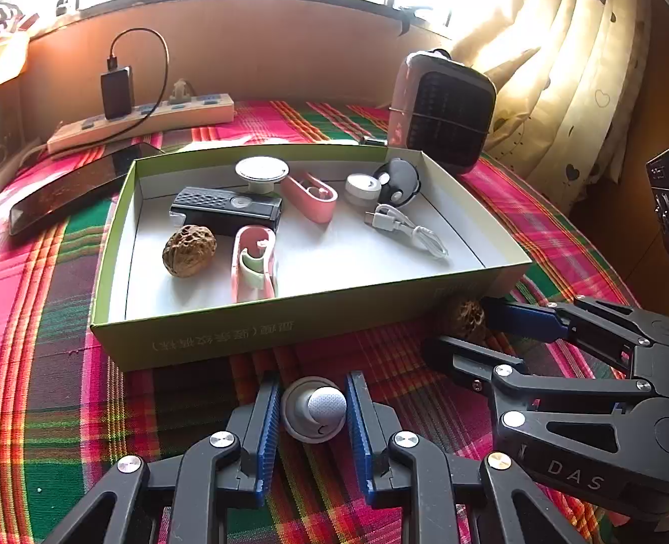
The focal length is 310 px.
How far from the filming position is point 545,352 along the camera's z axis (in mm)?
170

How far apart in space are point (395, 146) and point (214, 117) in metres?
0.22

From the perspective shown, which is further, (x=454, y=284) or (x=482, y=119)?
(x=482, y=119)

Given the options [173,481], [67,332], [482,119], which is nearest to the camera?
[173,481]

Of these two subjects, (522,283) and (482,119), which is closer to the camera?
(522,283)

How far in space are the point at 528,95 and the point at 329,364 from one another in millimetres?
705

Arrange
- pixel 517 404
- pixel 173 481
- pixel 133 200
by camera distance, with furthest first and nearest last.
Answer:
1. pixel 133 200
2. pixel 517 404
3. pixel 173 481

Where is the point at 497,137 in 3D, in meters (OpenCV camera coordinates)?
(0.354, -0.296, 0.557)

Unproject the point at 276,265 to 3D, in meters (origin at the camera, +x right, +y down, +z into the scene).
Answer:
(-0.032, -0.004, 0.172)

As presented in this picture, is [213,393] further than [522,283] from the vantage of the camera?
No

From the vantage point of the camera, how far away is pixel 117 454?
0.277 ft

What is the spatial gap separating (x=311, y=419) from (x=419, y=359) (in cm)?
7.6

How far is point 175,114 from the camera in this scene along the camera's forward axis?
1.004 feet

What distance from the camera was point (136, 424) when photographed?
9.6cm

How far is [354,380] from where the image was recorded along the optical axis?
10.7 cm

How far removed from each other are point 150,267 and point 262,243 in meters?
0.07

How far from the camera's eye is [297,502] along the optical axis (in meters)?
0.09

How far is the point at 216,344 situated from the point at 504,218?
0.30 meters

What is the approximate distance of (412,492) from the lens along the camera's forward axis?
5.7 cm

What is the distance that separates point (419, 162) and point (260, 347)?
8.70 inches

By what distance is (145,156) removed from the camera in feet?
0.77

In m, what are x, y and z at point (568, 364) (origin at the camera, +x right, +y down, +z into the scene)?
(0.169, 0.060, 0.167)

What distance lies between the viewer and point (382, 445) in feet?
0.24
